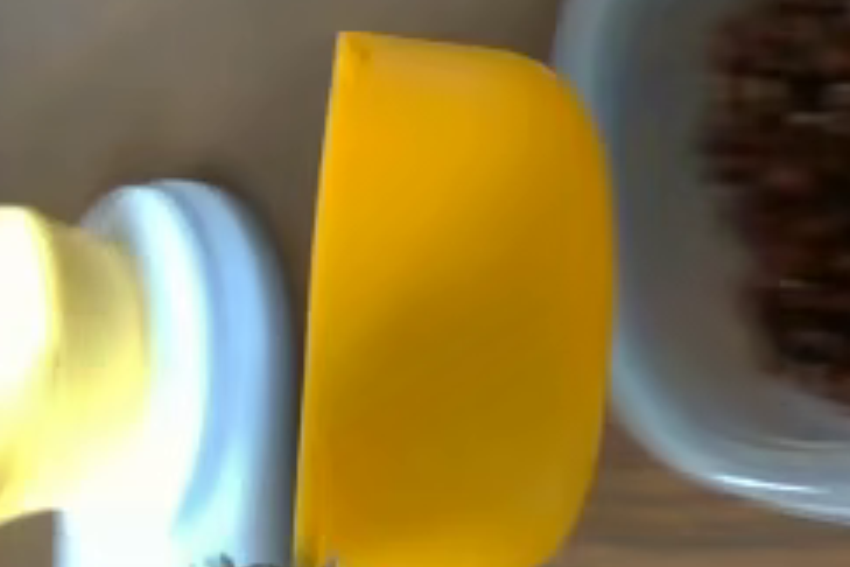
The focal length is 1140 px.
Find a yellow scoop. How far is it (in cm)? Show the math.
Position in the image: (459, 267)
Endpoints: (309, 306), (609, 327)
Size in pixels = sqrt((609 - 309)**2 + (327 - 306)**2) = 301 px
Real size ~ 3.1 cm
Distance = focal length * real size / size in pixels = 1140 * 3.1 / 301 = 11.7 cm
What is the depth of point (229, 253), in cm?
41.4
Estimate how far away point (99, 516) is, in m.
0.443
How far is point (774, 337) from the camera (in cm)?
20.4
